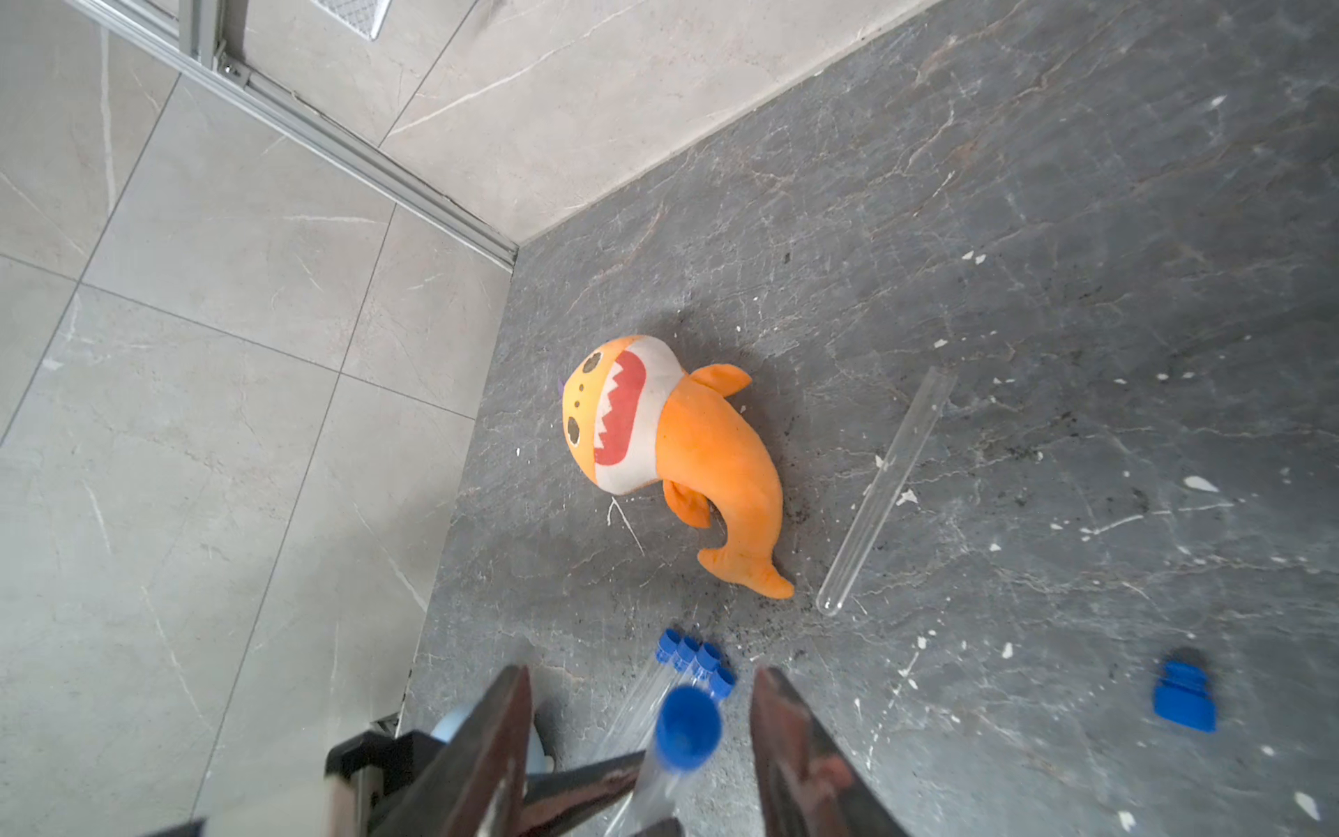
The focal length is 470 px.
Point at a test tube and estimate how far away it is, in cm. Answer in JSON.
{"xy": [927, 405], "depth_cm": 27.6}
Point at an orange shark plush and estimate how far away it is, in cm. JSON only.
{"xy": [653, 425], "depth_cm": 33.1}
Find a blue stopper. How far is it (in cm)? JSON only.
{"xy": [690, 716], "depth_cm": 11.3}
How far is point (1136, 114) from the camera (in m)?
0.245
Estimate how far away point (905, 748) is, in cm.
24.1
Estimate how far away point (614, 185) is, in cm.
60.9
